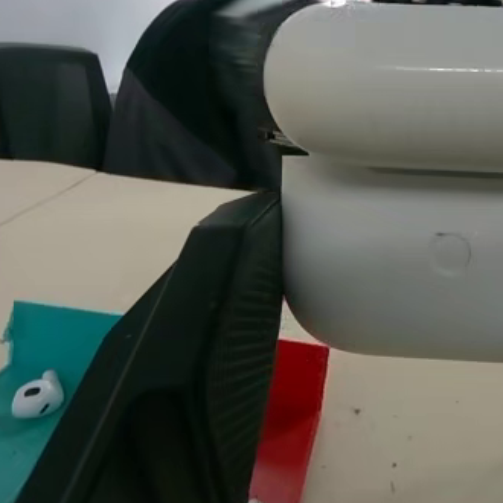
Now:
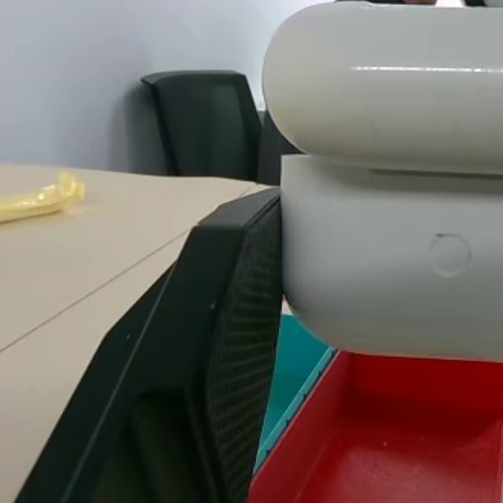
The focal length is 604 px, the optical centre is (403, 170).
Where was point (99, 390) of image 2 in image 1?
on the gripper
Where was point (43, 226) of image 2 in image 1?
out of view
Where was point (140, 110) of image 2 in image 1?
out of view
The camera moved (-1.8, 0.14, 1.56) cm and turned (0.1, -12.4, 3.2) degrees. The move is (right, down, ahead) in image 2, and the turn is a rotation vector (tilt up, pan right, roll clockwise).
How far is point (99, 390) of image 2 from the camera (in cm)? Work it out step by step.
Same point in image 1: it moves with the camera, so can't triangulate
Estimated depth: about 6.1 cm
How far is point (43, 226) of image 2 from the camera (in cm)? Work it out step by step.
Same point in image 1: out of view, so can't triangulate
Estimated depth: about 51.2 cm
